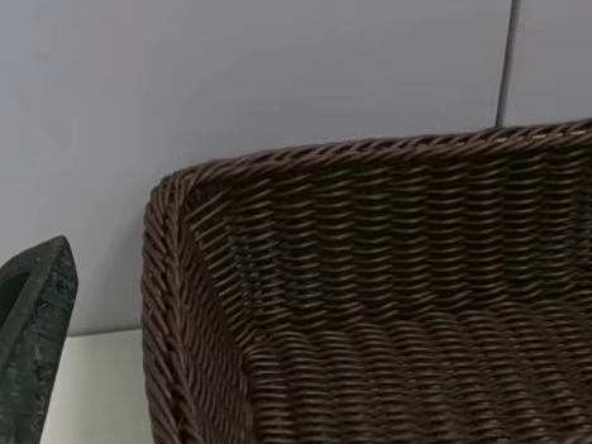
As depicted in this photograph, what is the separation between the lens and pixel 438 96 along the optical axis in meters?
0.409

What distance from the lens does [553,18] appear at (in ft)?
1.295

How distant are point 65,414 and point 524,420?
0.771 ft

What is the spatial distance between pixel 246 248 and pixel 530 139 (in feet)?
0.502

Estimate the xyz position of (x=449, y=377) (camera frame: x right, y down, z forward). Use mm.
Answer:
(78, 79, 409)

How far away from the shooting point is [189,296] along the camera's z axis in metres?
0.360

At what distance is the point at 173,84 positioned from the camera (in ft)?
1.273

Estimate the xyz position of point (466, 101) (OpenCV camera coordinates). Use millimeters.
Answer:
(85, -59, 414)

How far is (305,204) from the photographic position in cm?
41.0

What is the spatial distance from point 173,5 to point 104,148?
0.261 feet

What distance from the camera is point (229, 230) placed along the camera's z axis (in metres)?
0.408

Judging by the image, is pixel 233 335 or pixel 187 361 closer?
pixel 187 361

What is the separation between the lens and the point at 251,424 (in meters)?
0.386

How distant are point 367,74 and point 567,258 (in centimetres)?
15.5

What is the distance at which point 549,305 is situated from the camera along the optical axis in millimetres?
448

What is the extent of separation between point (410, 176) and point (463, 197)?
32mm

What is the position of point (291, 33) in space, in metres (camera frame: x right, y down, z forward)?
(-0.002, -0.085, 0.380)

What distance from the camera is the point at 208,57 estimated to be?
15.07 inches

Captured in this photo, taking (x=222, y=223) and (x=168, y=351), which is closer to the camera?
(x=168, y=351)

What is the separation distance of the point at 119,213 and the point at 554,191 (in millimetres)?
226
